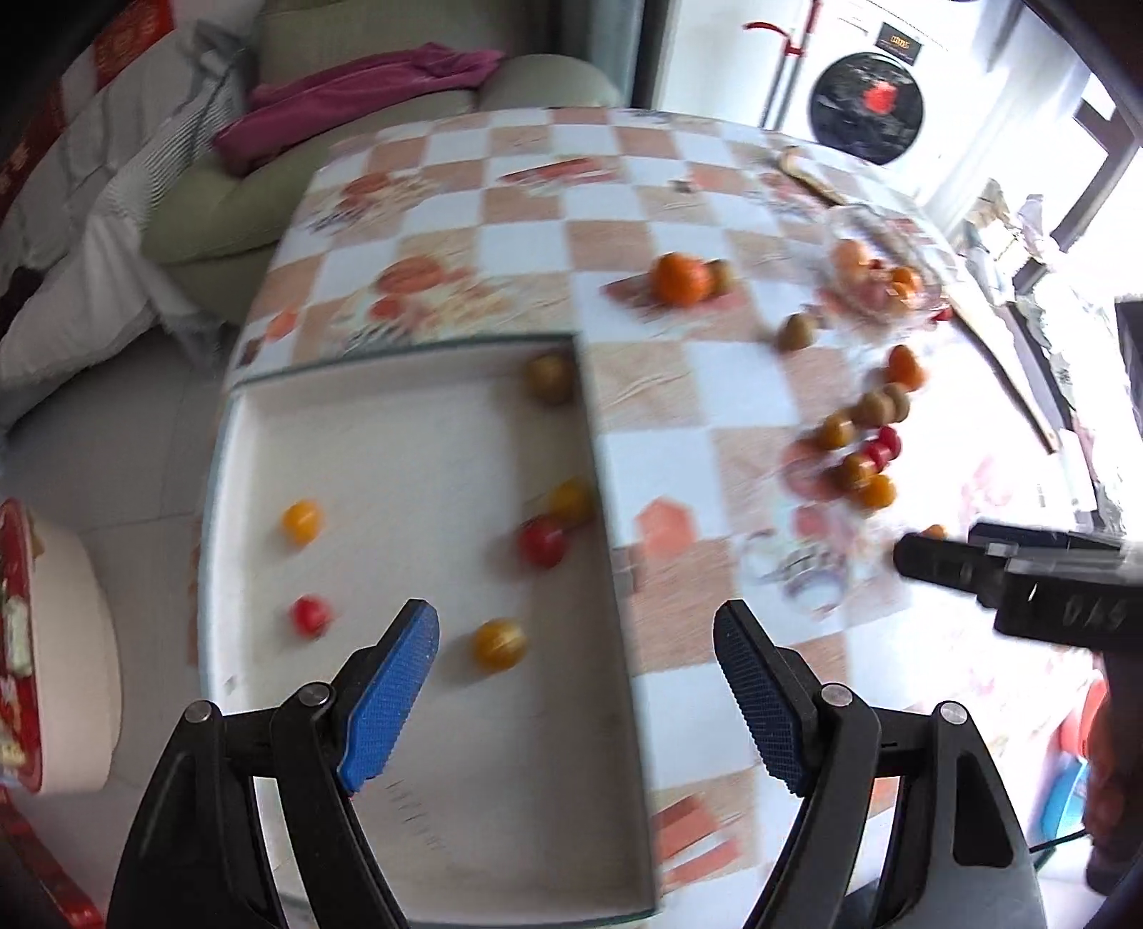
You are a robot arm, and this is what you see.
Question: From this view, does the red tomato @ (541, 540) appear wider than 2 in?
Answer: no

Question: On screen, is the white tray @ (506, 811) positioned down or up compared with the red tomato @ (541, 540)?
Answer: down

